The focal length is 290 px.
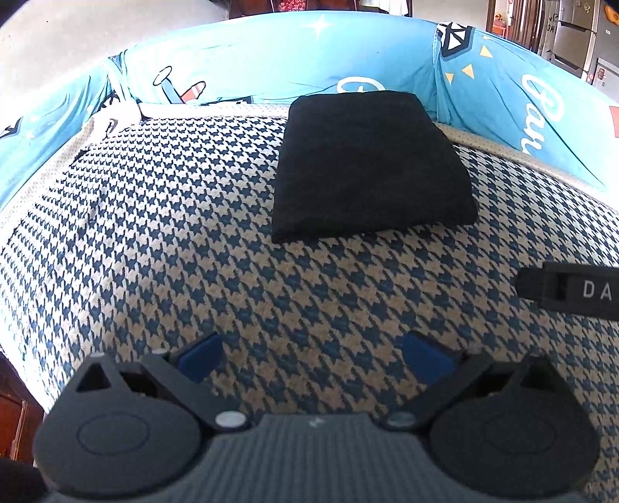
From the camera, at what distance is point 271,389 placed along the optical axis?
0.184 metres

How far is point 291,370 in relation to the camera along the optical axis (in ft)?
0.631

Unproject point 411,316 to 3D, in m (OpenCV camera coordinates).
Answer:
(0.075, 0.038, 0.213)

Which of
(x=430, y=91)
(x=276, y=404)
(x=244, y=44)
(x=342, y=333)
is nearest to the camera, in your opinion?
(x=276, y=404)

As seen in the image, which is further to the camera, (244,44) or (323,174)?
(244,44)

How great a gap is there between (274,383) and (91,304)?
20.2 centimetres

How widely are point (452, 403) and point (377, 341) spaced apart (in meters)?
0.142

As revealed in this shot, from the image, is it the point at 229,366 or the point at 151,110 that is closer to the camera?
the point at 229,366

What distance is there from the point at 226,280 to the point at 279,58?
0.377 m

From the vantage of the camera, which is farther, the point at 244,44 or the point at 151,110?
the point at 151,110

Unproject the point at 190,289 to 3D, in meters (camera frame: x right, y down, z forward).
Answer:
(-0.109, 0.020, 0.235)

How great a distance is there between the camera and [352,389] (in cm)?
18.2

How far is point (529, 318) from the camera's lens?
20.0cm

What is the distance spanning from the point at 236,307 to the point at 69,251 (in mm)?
251

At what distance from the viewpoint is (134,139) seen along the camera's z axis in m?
0.414

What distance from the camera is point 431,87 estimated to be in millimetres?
332

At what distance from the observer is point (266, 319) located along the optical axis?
217mm

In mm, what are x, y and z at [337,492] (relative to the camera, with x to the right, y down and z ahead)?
(4, 40, 39)

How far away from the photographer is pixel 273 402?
179 mm

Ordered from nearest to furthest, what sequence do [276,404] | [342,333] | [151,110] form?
[276,404]
[342,333]
[151,110]

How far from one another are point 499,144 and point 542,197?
0.347 ft

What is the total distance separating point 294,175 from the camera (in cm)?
28.0

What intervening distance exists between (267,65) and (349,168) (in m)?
0.288
